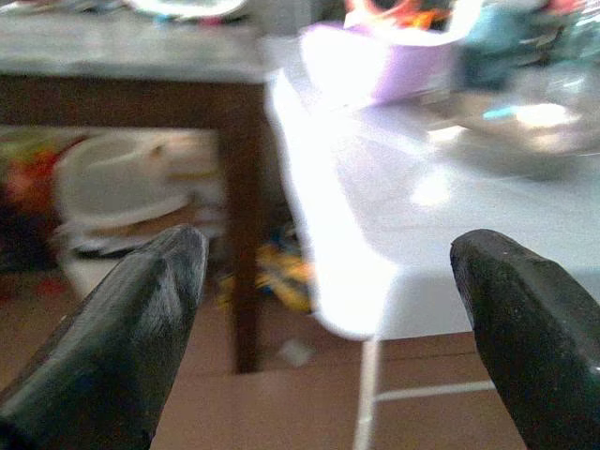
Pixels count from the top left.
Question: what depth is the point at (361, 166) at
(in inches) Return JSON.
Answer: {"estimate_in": 9.6}

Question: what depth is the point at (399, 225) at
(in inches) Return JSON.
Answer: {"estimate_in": 7.2}

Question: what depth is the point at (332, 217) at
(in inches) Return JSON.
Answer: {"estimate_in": 7.6}

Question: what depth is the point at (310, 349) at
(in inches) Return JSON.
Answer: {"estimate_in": 39.2}

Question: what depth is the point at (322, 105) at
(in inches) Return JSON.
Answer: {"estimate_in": 14.0}

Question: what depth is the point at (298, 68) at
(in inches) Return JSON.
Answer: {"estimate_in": 19.5}

